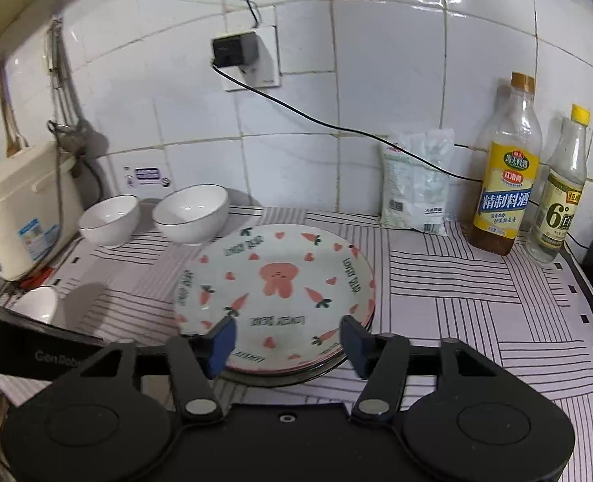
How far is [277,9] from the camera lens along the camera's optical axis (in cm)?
30.4

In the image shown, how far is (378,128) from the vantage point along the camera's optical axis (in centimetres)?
38.6

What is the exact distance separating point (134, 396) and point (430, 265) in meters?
0.369

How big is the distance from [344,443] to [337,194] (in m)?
0.435

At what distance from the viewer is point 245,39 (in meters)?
0.289

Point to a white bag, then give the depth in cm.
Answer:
(416, 181), 36.5 cm

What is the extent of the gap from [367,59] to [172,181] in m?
0.392

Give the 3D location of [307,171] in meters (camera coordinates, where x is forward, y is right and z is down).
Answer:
(0.449, 0.017, -0.109)

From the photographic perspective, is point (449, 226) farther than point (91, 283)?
Yes

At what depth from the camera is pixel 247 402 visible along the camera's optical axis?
0.229 meters

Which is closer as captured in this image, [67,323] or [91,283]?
[67,323]

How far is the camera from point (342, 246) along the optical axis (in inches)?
12.82

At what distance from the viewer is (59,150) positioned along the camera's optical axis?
40.3 centimetres

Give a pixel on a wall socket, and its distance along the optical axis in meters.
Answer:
(269, 57), 0.346 meters

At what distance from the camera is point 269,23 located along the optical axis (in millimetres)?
319

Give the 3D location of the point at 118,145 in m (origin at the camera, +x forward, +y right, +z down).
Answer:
(0.475, -0.343, -0.192)

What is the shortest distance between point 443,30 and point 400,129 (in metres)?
0.165

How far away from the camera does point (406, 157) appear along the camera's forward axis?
36.3 cm
